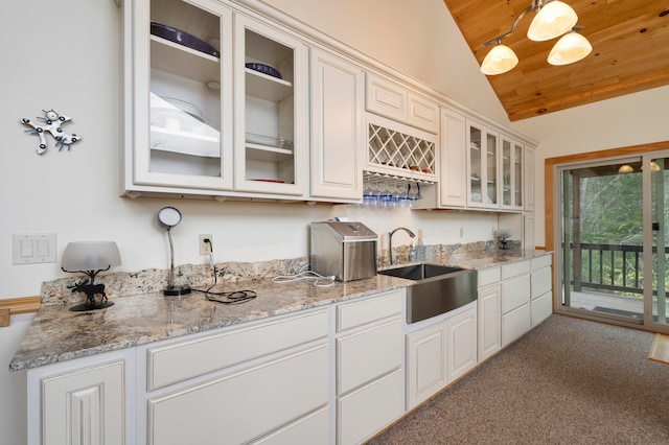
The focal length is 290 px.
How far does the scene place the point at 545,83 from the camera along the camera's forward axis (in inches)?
134

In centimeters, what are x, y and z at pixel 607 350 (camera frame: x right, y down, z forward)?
(257, 120, 269)

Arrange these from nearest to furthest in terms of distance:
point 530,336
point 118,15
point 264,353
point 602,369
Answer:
point 264,353, point 118,15, point 602,369, point 530,336

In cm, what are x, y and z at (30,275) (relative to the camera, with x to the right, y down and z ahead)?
(-125, 22, 118)

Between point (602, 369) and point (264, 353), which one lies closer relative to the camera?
point (264, 353)

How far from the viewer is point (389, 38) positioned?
259cm

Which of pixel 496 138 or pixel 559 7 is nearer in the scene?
pixel 559 7

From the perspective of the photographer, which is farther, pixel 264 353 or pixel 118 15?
pixel 118 15

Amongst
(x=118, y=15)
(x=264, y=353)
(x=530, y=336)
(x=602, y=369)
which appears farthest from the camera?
(x=530, y=336)

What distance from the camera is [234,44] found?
1.39 metres

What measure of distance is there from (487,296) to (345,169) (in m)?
1.60

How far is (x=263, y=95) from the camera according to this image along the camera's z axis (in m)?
1.63

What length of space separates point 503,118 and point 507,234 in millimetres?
1581

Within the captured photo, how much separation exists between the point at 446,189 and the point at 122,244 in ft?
7.72

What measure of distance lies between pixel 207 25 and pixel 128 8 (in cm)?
32

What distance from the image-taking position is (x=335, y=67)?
1757mm

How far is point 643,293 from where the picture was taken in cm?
325

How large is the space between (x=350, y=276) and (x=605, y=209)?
3.68m

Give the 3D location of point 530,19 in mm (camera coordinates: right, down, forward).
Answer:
(1982, -2056, 2902)

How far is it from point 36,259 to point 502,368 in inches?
120

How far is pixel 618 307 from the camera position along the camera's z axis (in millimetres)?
3445

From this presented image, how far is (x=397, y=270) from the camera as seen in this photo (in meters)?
2.28

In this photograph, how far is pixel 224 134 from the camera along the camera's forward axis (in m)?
1.38
